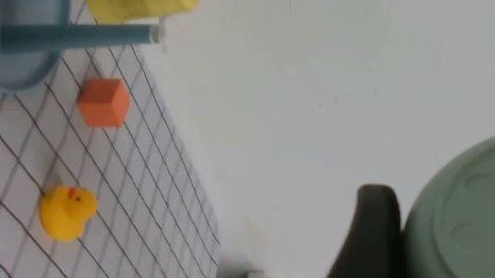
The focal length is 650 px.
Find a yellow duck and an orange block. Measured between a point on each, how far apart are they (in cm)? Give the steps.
Yellow duck: pixel (68, 211), depth: about 57.0 cm
Orange block: pixel (103, 101), depth: about 64.3 cm
Gap across the image: about 9.3 cm
Depth gap = 64.3 - 57.0 = 7.3 cm
Distance = sqrt(gap across the image^2 + depth gap^2) = sqrt(9.3^2 + 7.3^2) = 11.8 cm
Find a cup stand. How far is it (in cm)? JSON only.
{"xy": [15, 71], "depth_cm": 55.1}
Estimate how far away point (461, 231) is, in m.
0.095
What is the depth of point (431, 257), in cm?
8.8
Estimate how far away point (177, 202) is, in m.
0.912
